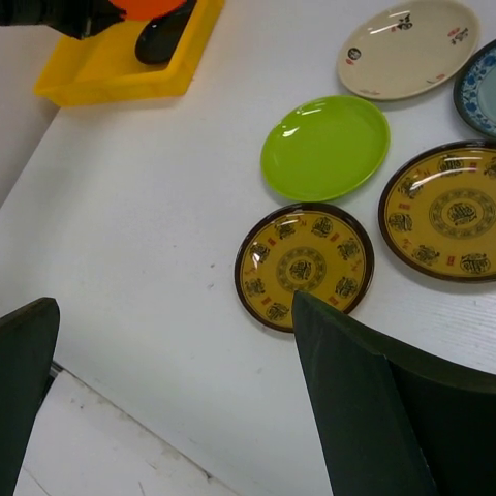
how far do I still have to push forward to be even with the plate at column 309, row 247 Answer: 21.3 centimeters
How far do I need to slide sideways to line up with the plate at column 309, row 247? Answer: right: 14.0 centimeters
